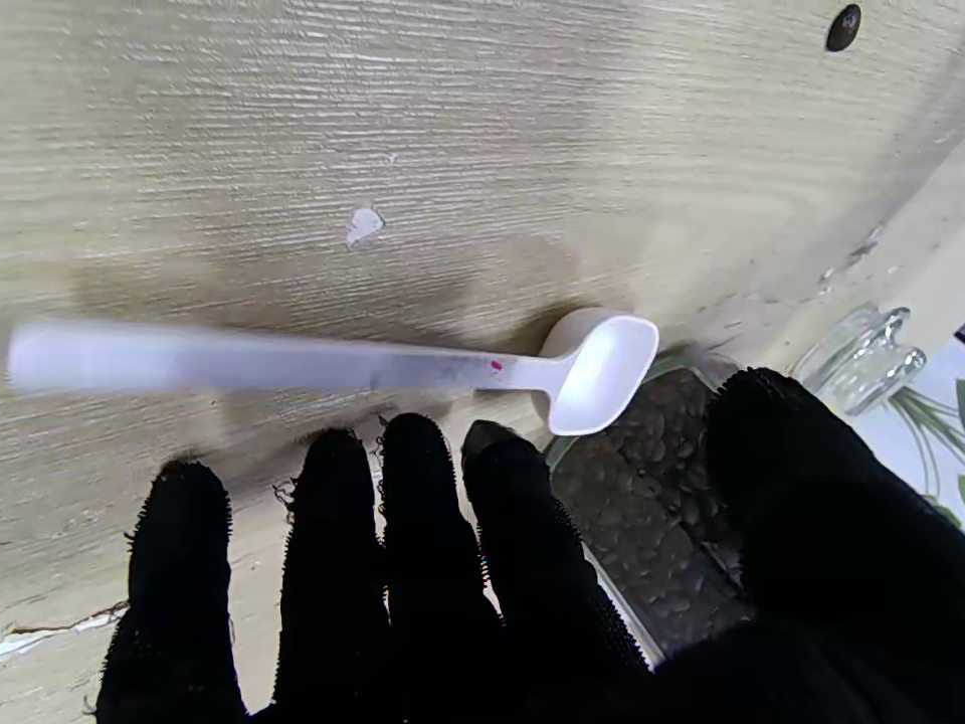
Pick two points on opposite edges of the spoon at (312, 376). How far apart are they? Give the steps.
Real span ≈ 17.7 cm
Edge pixels: (9, 383), (648, 370)
Apparent span = √((648 - 9)² + (383 - 370)²) = 639 px
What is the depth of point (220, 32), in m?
0.08
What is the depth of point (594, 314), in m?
0.17
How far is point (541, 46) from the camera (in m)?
0.11
